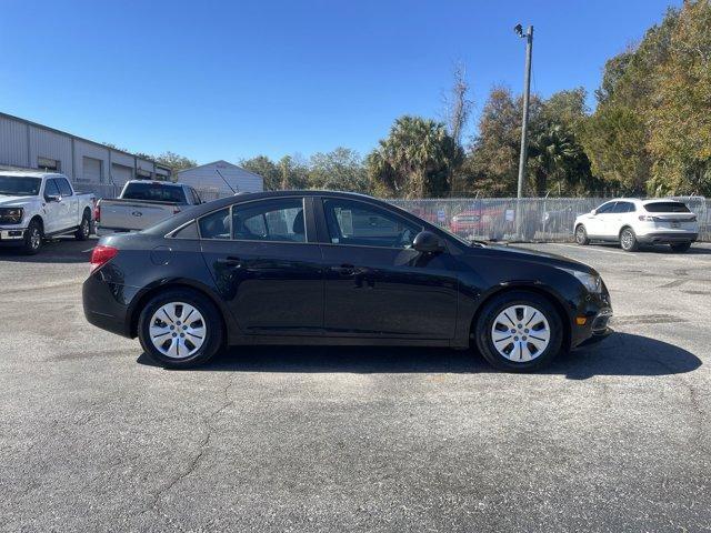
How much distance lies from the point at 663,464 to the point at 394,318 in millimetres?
2261

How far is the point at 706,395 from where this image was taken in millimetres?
4336

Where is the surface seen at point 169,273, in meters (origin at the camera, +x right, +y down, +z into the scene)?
(-1.64, 0.06, 4.88)

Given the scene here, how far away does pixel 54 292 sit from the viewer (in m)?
8.84

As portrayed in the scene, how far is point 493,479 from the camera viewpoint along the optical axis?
3.12 metres

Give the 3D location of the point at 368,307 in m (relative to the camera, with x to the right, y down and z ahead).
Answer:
(0.11, 0.35, 4.81)

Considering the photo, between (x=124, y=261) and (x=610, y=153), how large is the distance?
3045cm

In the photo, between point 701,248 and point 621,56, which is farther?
point 621,56

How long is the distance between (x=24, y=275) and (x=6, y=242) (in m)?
2.47

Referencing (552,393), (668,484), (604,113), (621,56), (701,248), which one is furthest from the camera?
(621,56)

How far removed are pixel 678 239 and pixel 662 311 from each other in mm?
9573

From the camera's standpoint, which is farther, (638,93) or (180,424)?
(638,93)

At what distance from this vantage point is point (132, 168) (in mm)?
43844

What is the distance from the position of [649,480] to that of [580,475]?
0.37 meters

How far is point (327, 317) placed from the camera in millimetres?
4832

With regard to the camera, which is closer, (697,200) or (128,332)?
(128,332)

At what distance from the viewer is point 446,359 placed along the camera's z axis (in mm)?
5254

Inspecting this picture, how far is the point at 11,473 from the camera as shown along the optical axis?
10.2ft

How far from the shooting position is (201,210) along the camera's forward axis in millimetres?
5117

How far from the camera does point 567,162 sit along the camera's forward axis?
125 ft

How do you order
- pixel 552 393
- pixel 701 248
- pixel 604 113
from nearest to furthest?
pixel 552 393, pixel 701 248, pixel 604 113

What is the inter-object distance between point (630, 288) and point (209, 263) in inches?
306

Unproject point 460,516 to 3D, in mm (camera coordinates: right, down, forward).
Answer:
(526, 1255, 2768)
